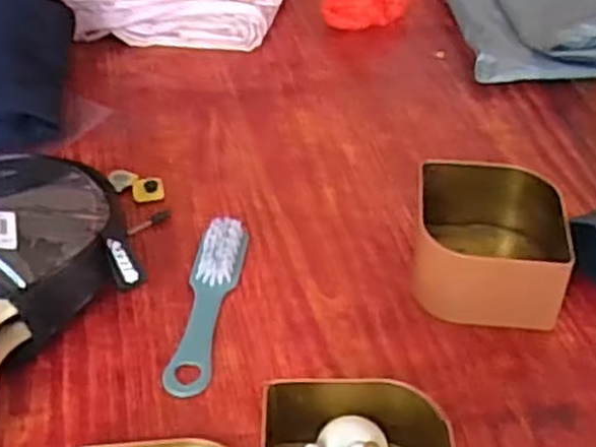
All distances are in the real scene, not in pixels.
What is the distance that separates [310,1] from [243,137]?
251 millimetres

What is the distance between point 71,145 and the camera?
0.684 metres

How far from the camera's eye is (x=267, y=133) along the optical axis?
0.702m

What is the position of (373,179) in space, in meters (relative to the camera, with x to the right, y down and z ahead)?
(0.060, -0.035, 0.655)

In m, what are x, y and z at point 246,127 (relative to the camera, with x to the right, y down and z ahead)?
(-0.045, -0.083, 0.710)

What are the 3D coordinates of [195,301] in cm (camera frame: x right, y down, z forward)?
(-7.0, 5.3, 56.3)

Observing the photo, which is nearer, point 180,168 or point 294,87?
point 180,168

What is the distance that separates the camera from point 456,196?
1.900 ft

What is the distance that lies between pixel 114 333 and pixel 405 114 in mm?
327

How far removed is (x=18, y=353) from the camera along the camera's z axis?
524mm

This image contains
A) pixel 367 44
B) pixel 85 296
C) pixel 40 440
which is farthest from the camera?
pixel 367 44

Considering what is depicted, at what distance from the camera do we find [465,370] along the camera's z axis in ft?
1.680

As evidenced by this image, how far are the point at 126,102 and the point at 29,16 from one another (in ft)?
0.346

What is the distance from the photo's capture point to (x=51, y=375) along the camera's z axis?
52.1cm

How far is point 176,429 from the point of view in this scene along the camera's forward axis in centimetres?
49.1

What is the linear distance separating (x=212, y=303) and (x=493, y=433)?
20.4 centimetres

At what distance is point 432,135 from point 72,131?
0.303 metres

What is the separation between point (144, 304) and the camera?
0.561 meters

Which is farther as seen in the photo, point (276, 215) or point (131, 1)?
point (131, 1)

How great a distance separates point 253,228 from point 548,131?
0.270m

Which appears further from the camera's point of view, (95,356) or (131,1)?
(131,1)

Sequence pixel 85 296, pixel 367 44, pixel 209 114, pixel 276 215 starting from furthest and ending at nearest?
pixel 367 44
pixel 209 114
pixel 276 215
pixel 85 296

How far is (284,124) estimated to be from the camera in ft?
2.335
